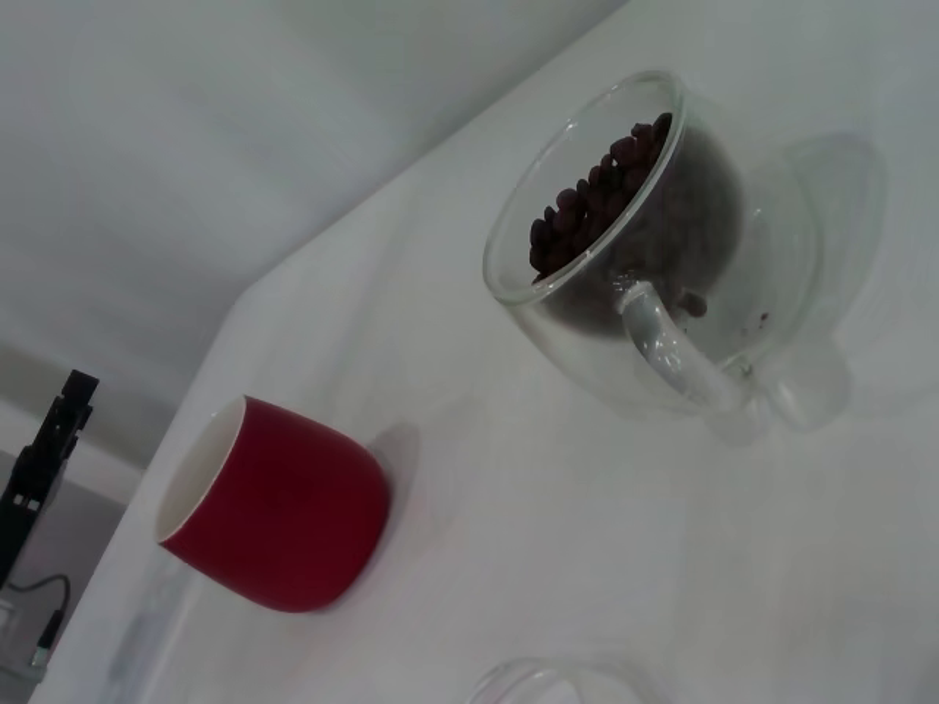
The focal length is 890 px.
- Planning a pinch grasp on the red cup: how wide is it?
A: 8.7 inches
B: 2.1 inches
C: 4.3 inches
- C
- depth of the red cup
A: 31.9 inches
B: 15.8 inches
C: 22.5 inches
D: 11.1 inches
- B
